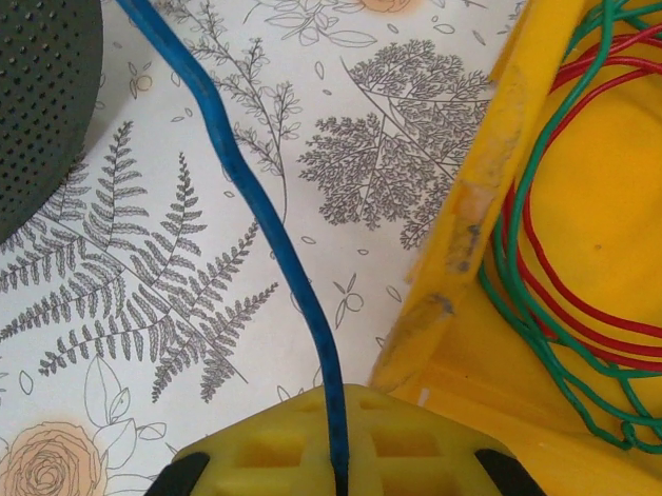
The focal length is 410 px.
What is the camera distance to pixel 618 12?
14.1 centimetres

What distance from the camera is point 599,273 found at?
148 millimetres

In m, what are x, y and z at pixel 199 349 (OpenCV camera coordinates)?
(-0.049, 0.038, 0.154)

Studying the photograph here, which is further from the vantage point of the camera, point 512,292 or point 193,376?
point 193,376

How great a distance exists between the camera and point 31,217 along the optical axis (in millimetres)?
169

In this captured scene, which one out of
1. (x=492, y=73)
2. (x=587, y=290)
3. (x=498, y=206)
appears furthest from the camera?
(x=492, y=73)

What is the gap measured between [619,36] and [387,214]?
0.106m

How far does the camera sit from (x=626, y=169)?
15.5 cm

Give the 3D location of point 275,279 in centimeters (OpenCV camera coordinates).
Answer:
(-2.1, 1.2, 15.8)

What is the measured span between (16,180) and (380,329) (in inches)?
5.75

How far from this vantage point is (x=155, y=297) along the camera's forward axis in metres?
0.159

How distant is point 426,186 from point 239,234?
2.99 inches

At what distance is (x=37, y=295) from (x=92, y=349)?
3.2cm

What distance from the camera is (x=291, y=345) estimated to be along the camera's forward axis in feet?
0.499

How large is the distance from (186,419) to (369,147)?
0.410 ft

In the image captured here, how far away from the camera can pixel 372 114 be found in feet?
0.561

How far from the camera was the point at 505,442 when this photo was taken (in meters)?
0.101

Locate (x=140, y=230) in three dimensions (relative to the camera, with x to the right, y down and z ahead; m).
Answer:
(-0.076, -0.007, 0.165)

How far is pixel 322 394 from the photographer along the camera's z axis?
0.084m

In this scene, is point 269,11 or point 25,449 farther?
point 269,11

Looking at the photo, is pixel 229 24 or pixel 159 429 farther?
pixel 229 24

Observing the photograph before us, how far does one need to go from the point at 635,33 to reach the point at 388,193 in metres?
0.100

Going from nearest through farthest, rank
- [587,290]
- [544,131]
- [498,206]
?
[498,206], [544,131], [587,290]
